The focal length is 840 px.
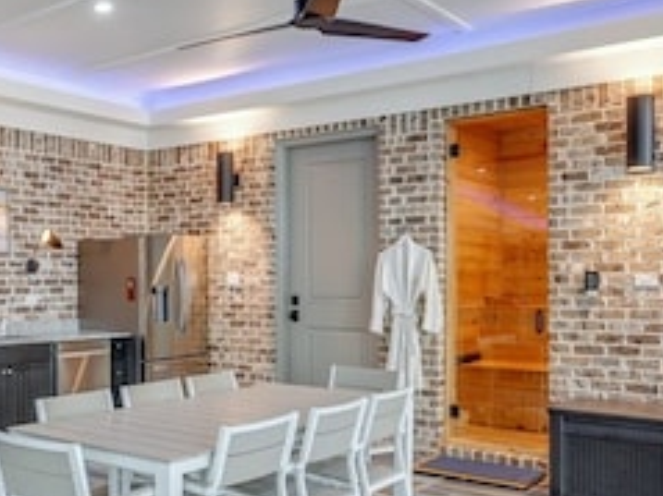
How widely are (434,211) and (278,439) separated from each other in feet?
11.5

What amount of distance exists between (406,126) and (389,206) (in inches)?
23.8

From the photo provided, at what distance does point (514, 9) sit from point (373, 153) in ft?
5.55

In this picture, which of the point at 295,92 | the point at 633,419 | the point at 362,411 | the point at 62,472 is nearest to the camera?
the point at 62,472

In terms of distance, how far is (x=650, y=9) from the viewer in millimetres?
5688

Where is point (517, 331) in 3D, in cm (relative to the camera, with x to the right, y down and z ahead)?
(156, 76, 815)

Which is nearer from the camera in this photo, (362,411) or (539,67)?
(362,411)

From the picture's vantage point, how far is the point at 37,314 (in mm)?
6793

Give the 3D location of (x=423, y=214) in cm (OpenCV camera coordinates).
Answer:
(61, -23, 657)

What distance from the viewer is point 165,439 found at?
10.5ft

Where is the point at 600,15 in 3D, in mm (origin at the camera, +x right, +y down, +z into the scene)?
(1557, -1417, 5846)

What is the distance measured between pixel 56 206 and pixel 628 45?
431cm

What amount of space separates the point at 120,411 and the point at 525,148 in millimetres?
5368

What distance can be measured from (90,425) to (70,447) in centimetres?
88

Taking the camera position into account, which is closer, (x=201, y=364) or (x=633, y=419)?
(x=633, y=419)

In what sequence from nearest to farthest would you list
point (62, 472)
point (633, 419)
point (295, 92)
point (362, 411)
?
point (62, 472)
point (362, 411)
point (633, 419)
point (295, 92)

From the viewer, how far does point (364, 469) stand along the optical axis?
13.0 feet

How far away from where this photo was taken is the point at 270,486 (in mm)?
4240

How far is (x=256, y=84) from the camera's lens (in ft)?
23.1

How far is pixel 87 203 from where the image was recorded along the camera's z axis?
7.29 m

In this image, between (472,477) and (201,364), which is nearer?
(472,477)

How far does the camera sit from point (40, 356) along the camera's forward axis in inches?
237

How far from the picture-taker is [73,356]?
6284mm
